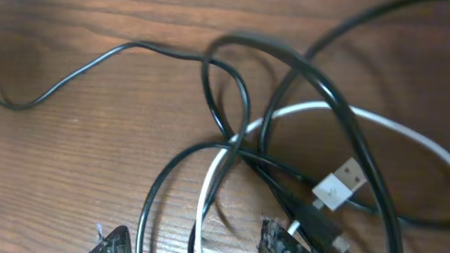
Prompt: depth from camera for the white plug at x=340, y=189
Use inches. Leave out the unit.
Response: 5.9

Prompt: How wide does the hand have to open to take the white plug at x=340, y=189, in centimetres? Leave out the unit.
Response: 1.5

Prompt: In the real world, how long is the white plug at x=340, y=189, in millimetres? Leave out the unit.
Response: 26

